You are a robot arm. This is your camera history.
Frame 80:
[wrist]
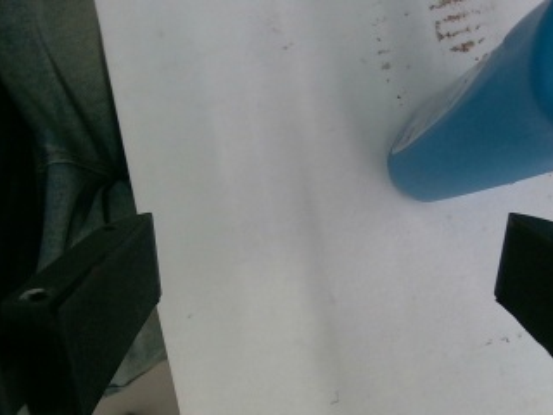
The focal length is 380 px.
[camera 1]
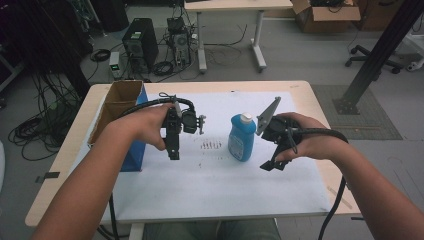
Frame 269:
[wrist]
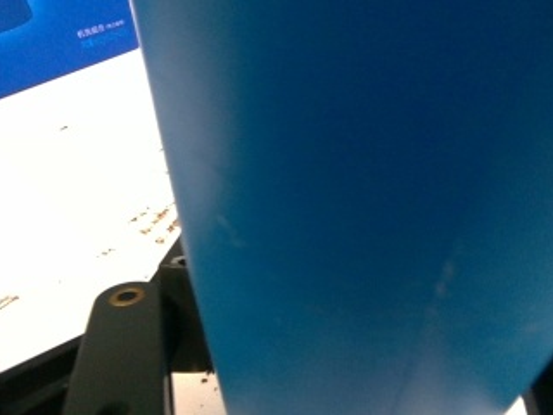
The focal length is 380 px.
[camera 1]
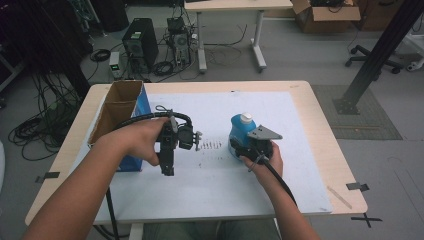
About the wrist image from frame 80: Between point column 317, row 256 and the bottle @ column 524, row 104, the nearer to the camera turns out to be the bottle @ column 524, row 104.
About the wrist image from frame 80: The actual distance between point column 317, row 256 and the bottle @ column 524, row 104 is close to 0.165 m.
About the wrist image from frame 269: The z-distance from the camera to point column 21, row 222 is 0.201 m.
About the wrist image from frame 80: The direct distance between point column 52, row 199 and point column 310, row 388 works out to 0.271 m.
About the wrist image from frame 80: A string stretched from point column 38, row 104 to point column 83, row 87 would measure 0.044 m.
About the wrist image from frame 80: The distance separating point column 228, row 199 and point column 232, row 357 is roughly 0.104 m.
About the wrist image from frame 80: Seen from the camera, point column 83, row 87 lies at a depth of 0.385 m.
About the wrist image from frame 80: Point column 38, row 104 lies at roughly 0.373 m from the camera.
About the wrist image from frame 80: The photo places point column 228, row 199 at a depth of 0.252 m.
